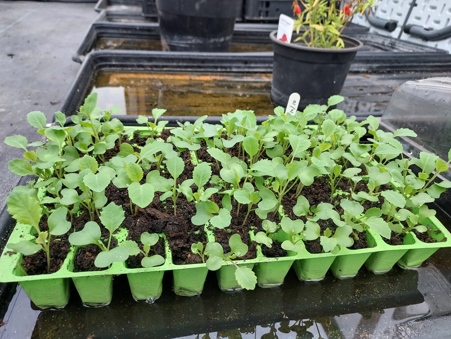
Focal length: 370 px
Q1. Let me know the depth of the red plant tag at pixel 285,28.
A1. ~0.668m

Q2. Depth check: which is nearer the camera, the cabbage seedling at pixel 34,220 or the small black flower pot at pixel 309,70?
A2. The cabbage seedling

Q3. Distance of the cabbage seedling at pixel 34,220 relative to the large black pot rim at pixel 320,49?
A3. ~0.519m

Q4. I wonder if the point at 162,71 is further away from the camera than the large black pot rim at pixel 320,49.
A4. Yes

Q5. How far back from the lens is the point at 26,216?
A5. ~0.378m

